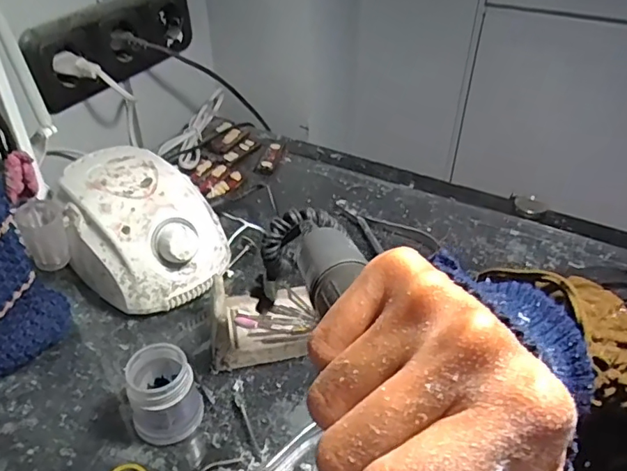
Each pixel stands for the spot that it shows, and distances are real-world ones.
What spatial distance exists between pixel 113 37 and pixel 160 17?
0.252 ft

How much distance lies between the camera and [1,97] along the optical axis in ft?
1.316

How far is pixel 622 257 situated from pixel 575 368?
0.345 metres

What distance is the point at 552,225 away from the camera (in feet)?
1.687

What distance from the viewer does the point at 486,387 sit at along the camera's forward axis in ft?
0.418

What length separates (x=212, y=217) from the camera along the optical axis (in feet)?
1.437

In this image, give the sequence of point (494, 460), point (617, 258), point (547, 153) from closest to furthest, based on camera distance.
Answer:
point (494, 460)
point (617, 258)
point (547, 153)

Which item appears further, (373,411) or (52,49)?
(52,49)

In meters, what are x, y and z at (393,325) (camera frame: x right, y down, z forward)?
(0.022, 0.025, 0.146)

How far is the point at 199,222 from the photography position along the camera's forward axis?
1.388 ft

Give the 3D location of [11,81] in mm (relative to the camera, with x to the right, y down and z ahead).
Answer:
(-232, -118, 405)

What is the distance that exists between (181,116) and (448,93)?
43.0cm

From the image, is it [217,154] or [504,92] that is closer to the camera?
[217,154]

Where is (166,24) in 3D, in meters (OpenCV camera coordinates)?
(-0.169, -0.244, 0.607)

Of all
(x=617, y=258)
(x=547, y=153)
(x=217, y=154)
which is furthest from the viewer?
(x=547, y=153)

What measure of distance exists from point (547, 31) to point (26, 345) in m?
0.652

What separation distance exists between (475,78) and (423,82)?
78 millimetres

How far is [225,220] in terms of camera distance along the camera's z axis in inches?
20.38

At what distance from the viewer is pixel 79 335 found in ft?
1.328

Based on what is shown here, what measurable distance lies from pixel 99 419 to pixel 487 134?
30.66 inches

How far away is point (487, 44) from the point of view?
0.724m

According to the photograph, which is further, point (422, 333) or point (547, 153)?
point (547, 153)

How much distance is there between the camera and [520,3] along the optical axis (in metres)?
0.609
